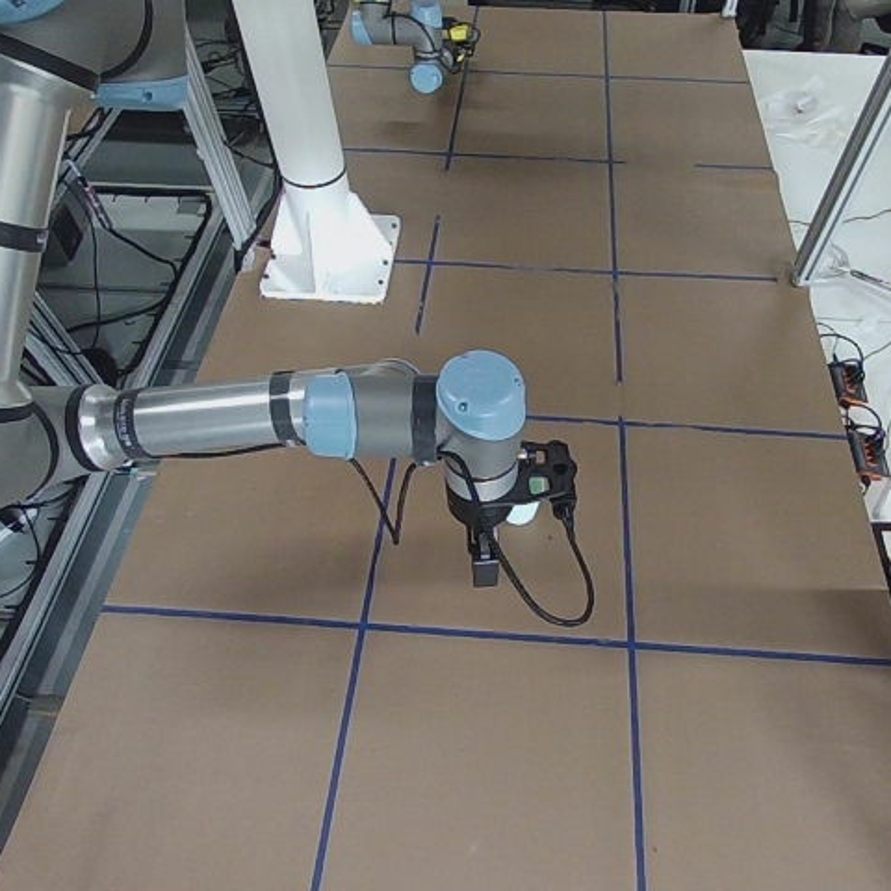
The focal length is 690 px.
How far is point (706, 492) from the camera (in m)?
1.157
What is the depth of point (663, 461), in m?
1.195
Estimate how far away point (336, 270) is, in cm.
142.8
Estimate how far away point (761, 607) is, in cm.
104.2
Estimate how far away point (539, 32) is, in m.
2.084
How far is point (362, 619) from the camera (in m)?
1.032
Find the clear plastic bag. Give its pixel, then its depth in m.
(800, 114), 1.962 m
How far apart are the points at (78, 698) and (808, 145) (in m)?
2.112
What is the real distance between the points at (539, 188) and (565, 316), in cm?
43.1
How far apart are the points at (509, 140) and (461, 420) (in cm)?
141.1
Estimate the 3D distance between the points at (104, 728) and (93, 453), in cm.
45.9
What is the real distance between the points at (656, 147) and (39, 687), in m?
2.115
